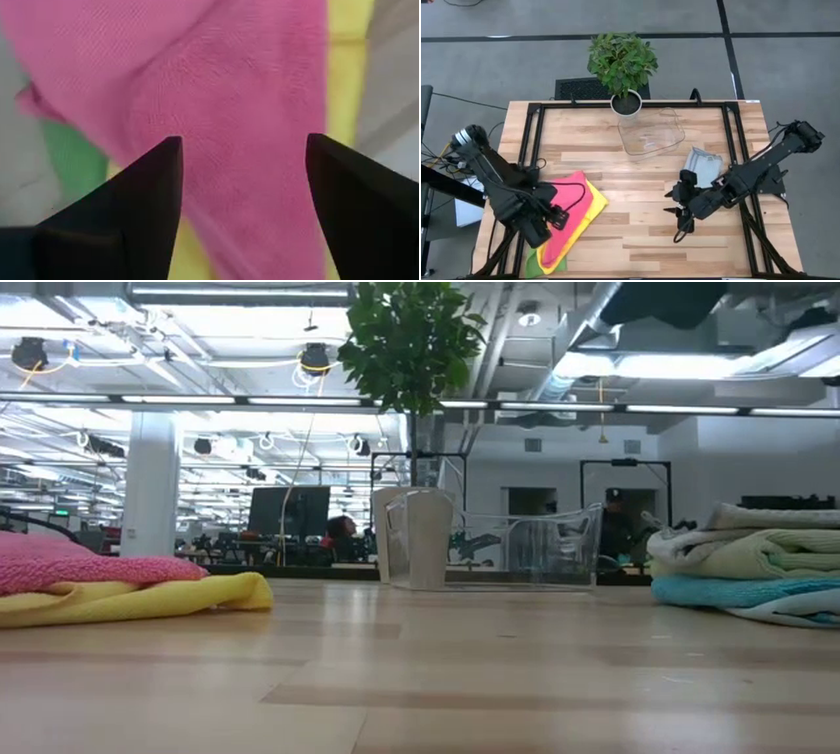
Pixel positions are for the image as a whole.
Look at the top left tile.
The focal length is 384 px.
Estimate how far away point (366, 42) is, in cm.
24.7
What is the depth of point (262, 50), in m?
0.207
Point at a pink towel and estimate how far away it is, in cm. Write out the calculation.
Pixel: (240, 165)
Opposite edges: (31, 81), (326, 81)
Span in pixels = 326 - 31 = 295 px
Real span ≈ 15.6 cm
Depth = focal length × real span / span in pixels = 384 × 15.6 / 295 = 20.3 cm
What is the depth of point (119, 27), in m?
0.193
